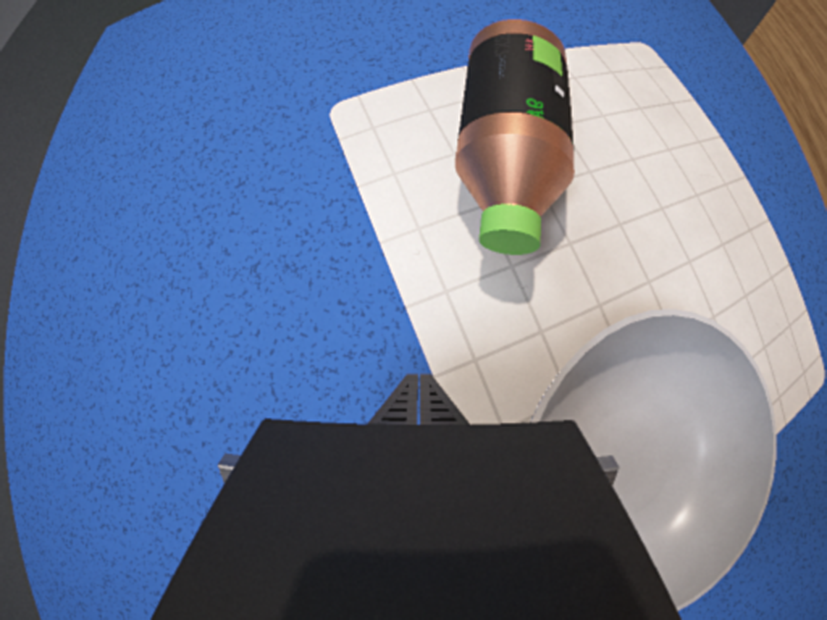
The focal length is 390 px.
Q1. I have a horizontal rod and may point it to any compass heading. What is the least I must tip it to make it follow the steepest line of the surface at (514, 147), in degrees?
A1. 36 degrees.

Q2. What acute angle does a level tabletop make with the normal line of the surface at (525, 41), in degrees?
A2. 88 degrees.

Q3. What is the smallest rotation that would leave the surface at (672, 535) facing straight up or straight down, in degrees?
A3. 40 degrees.

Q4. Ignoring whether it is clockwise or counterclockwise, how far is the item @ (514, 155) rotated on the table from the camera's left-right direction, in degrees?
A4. 81 degrees.

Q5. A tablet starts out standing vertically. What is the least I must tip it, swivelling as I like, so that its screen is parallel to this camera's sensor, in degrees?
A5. 78 degrees.

